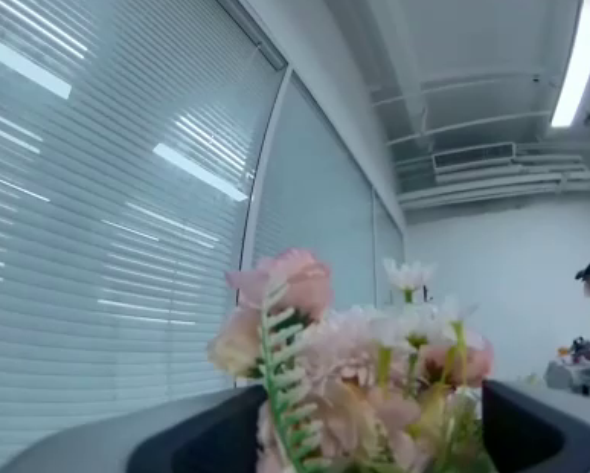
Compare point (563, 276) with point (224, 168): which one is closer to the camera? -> Point (224, 168)
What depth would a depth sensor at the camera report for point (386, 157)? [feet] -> 7.5 feet
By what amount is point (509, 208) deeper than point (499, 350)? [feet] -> 1.4 feet
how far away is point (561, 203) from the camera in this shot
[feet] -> 5.0 feet
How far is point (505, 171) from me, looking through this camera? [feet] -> 5.6 feet
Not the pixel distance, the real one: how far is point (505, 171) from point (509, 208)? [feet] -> 1.7 feet
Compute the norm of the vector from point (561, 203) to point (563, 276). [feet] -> 3.0 feet
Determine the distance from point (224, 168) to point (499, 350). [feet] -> 8.7 feet
